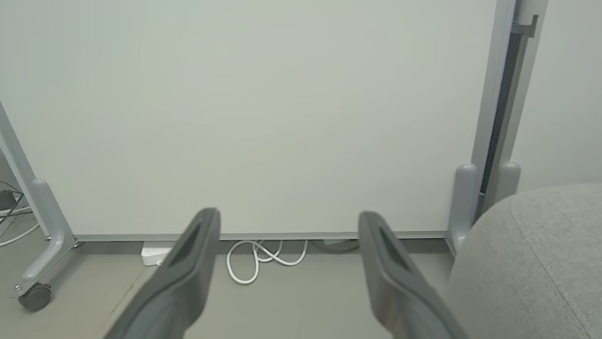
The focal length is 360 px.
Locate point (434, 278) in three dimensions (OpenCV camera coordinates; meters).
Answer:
(0.289, 0.236, 0.747)

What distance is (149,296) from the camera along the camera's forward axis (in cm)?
7.3

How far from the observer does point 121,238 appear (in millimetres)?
859

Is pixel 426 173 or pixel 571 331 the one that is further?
pixel 426 173

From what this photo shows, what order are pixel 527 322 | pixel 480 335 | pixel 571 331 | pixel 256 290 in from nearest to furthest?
pixel 571 331 → pixel 527 322 → pixel 480 335 → pixel 256 290

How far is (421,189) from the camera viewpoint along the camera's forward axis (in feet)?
2.389

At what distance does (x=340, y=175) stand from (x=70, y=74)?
22.32 inches

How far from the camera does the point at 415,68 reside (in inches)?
24.64

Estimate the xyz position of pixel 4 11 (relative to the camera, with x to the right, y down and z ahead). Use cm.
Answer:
(-54.8, -29.4, 63.9)

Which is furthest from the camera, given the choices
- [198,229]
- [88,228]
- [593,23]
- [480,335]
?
[88,228]

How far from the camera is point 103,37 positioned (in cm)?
64.7

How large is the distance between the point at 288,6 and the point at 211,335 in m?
0.614

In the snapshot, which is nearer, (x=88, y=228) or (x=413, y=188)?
(x=413, y=188)

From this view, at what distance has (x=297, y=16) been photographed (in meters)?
0.606

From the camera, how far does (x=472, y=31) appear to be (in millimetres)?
593

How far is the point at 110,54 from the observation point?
659 millimetres

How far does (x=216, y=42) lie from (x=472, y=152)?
51.5 centimetres

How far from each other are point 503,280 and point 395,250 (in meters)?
0.317

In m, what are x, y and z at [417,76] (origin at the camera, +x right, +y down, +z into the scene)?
(0.202, -0.160, 0.631)

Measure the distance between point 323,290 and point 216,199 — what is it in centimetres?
30.9

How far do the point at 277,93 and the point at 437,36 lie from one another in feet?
0.944

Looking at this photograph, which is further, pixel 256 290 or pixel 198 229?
pixel 256 290

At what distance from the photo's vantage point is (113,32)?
64.2 cm
